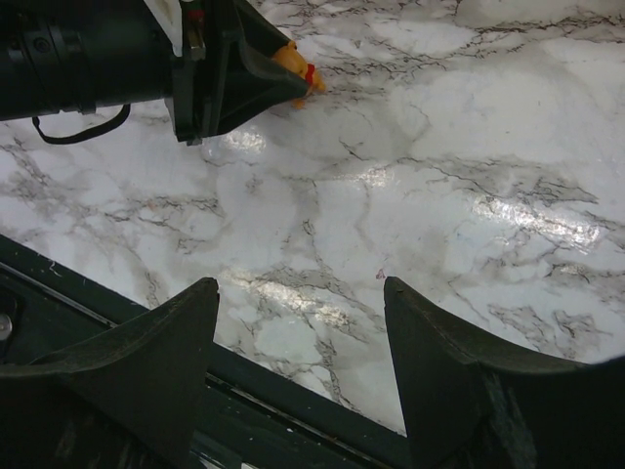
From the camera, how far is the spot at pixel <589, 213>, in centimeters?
25.6 centimeters

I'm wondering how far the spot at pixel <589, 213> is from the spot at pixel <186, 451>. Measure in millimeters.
277 millimeters

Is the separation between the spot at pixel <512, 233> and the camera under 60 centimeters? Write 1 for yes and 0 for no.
1

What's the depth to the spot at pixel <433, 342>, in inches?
3.4 inches

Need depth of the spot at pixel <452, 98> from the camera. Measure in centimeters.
28.3 centimeters

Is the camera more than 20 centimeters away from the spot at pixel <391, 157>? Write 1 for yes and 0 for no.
1

